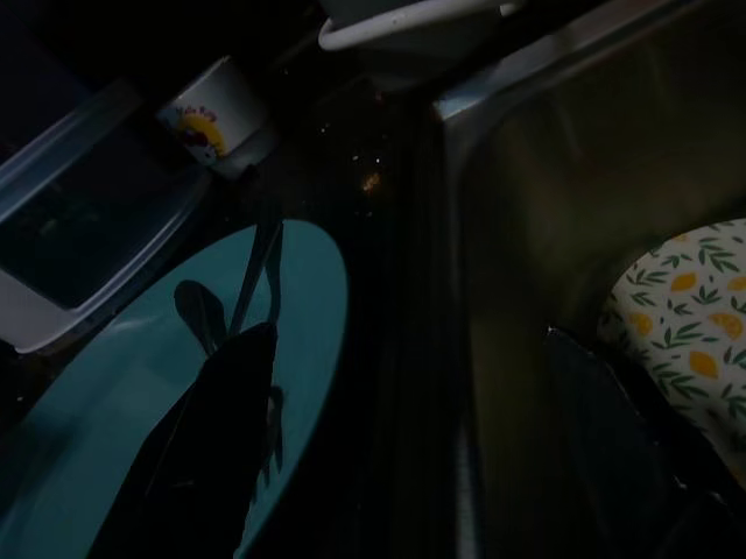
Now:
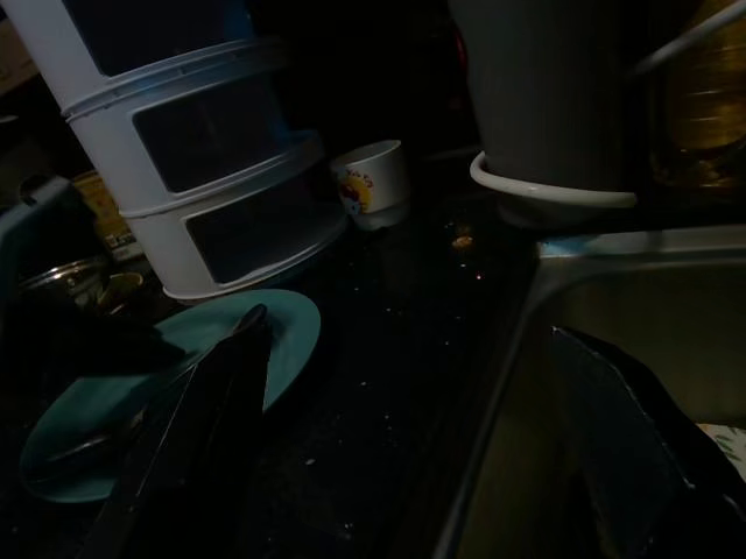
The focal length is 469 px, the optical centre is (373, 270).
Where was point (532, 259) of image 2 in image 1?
[433, 123]
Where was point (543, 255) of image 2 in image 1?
[446, 115]
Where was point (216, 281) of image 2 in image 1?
[66, 309]
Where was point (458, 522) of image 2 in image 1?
[475, 485]
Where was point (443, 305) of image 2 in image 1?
[348, 212]
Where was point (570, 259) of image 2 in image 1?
[478, 105]
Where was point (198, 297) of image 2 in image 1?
[55, 338]
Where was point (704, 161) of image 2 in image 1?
out of view
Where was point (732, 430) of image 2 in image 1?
[713, 227]
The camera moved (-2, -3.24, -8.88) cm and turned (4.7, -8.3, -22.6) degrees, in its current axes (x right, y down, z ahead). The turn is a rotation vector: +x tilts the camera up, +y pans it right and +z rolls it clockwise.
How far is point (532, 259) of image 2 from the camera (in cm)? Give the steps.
In image 1: (433, 123)
Lens distortion: small
With the camera's turn undone = (433, 123) rotated by (-4.7, 8.3, 22.6) degrees = (546, 207)
Disparity in y = 207 - 259 = -52 px
Pixels from centre = 207 - 270 = -63 px
Depth = (focal length * move down - pixels from centre * move ahead) / disparity = (469 * (-3.24) - (-63) * (-8.88)) / (-52) = (-1519.56 - 559.44) / (-52) = -2079 / (-52) = 40.0 cm
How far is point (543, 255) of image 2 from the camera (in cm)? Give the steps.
In image 1: (446, 115)
Lens distortion: small
With the camera's turn undone = (446, 115) rotated by (-4.7, 8.3, 22.6) degrees = (562, 204)
Disparity in y = 204 - 255 = -51 px
Pixels from centre = 204 - 270 = -66 px
Depth = (focal length * move down - pixels from centre * move ahead) / disparity = (469 * (-3.24) - (-66) * (-8.88)) / (-51) = (-1519.56 - 586.08) / (-51) = -2105.64 / (-51) = 41.3 cm
